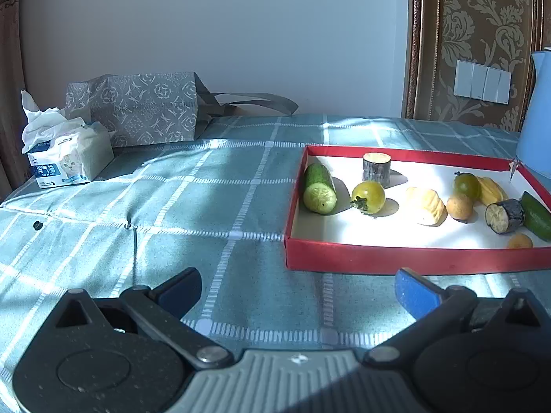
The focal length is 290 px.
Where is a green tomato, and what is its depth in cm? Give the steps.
Position in the image: (367, 195)
Opposite edges: (354, 187), (383, 205)
Size in pixels = √((383 − 354)² + (205 − 187)²) = 34 px
True size ≈ 3.4 cm
Distance = focal length × true size ÷ size in pixels = 290 × 3.4 ÷ 34 = 29.0 cm
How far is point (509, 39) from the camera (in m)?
0.52
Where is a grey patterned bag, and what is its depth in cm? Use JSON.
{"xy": [147, 107], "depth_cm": 44.7}
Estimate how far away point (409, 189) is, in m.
0.29
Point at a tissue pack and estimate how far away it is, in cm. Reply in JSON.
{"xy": [75, 157], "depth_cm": 34.0}
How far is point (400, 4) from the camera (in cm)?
54.0
